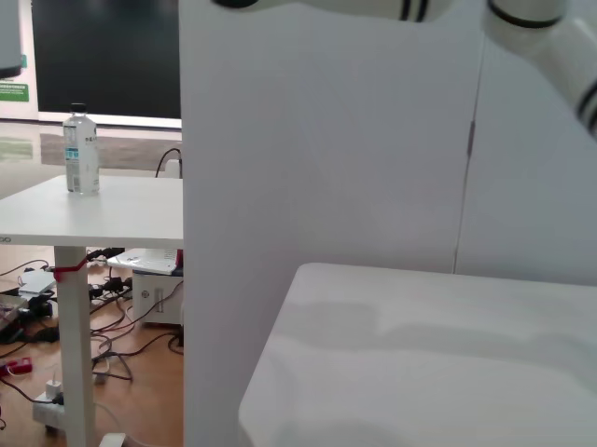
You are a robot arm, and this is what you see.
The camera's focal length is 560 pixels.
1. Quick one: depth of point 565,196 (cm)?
74.2
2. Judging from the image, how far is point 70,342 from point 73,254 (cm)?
20.0
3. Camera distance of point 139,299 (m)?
2.231
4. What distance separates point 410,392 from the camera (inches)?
17.8
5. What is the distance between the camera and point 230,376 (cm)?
83.9
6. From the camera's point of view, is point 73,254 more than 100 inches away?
No
